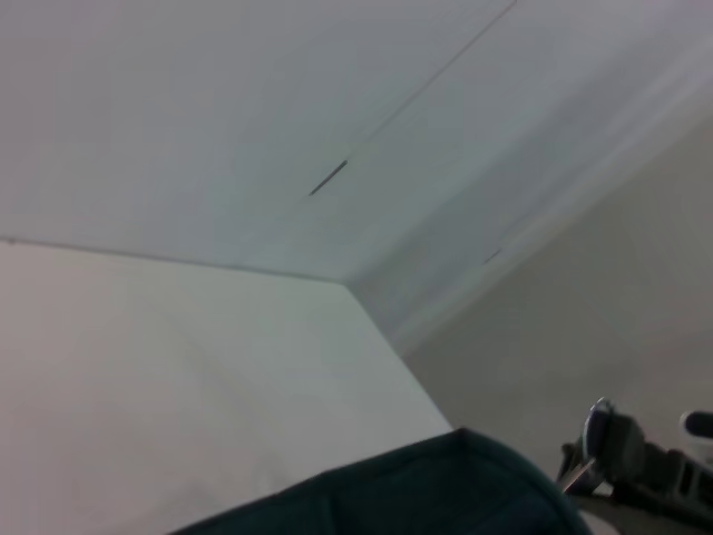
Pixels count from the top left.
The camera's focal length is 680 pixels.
In this image, the depth of the spot at <391, 98> is roughly 50.6 centimetres.
Comparing how far the spot at <232, 208> and the spot at <88, 201> are from the camera, the farther is the spot at <232, 208>.
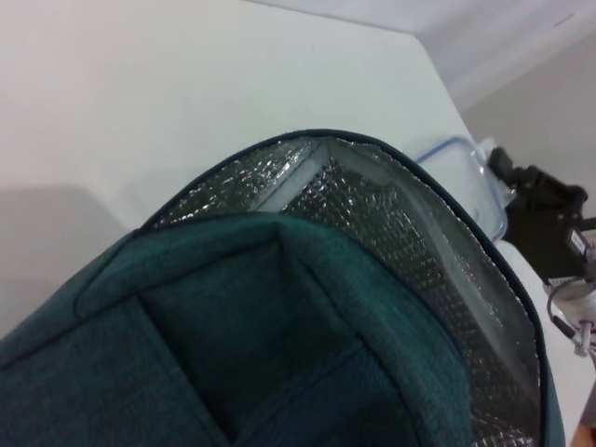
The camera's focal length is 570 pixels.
In this image, the depth of the spot at <145, 33> is roughly 44.0 centimetres.
Comparing how far the spot at <503, 106> and the spot at <46, 110> are from the camera, the farther is the spot at <503, 106>.
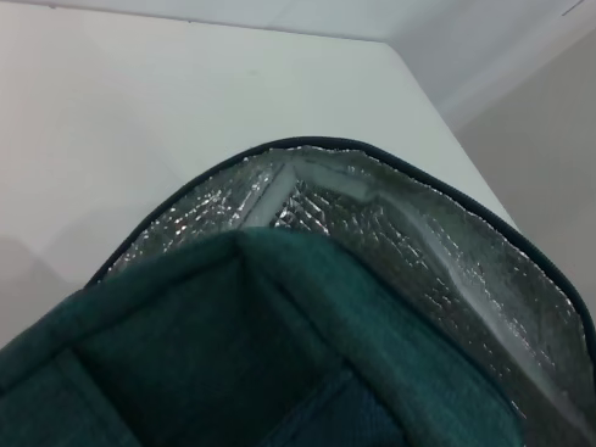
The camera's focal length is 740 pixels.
In this image, the depth of the spot at <594, 222> is roughly 147.4 centimetres.
Comparing how far the spot at <508, 105> and the spot at <385, 91> are from the camera, the farther is the spot at <508, 105>.
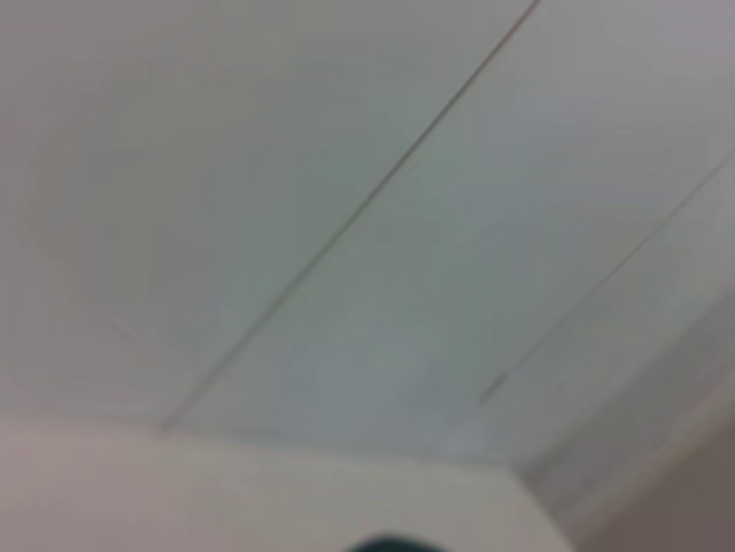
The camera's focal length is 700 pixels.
In this image, the depth of the spot at <204, 173> is roughly 40.4 centimetres.
Comparing how far the spot at <402, 154> and the spot at <649, 337> are from the camera, the farther is the spot at <649, 337>.
